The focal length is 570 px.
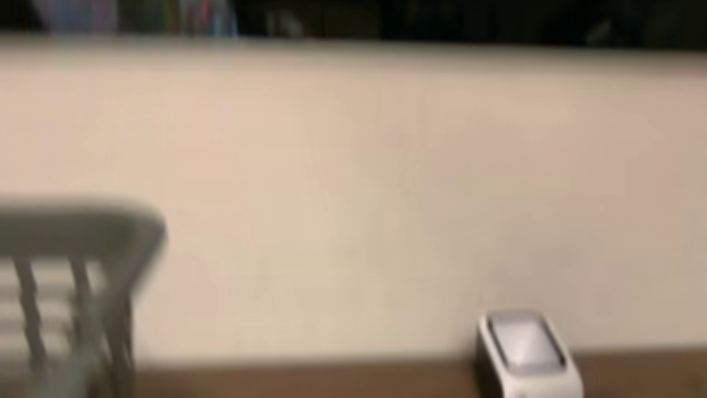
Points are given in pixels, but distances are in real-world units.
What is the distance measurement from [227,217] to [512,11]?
399mm

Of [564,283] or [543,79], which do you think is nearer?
[543,79]

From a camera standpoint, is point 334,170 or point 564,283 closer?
point 334,170

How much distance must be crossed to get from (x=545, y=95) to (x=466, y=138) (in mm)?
101

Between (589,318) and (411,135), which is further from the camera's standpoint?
(589,318)

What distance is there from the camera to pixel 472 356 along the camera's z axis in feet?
2.374

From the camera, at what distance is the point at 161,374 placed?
2.165 ft

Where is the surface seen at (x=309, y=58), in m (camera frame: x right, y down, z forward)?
(-0.047, -0.150, 0.621)

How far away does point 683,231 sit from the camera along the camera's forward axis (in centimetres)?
71.9

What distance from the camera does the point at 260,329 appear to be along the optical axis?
69.5 cm

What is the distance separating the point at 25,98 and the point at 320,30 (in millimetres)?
323

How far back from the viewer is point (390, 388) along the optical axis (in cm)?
64.7

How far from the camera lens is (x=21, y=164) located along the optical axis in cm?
61.8

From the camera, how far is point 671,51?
68.5 cm

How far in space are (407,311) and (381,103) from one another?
0.851 ft

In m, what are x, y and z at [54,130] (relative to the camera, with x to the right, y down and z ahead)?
(-0.322, -0.074, 0.613)

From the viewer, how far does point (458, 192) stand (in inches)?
26.55

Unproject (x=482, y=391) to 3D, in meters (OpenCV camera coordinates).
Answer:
(0.148, 0.221, 0.634)

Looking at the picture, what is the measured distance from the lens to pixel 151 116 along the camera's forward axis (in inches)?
24.38

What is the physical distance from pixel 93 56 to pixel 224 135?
15.5 cm

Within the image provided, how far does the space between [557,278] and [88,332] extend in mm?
616
